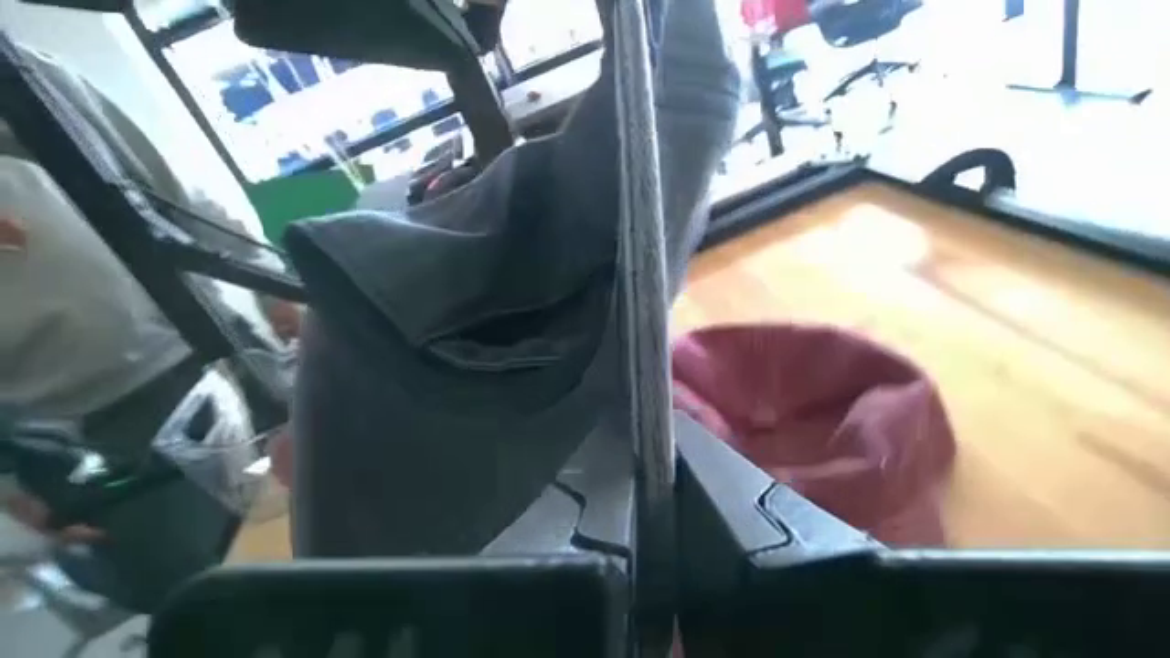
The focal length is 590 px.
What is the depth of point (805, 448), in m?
0.359
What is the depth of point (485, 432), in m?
0.163
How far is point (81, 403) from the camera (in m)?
0.691
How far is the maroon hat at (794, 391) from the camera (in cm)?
37.4
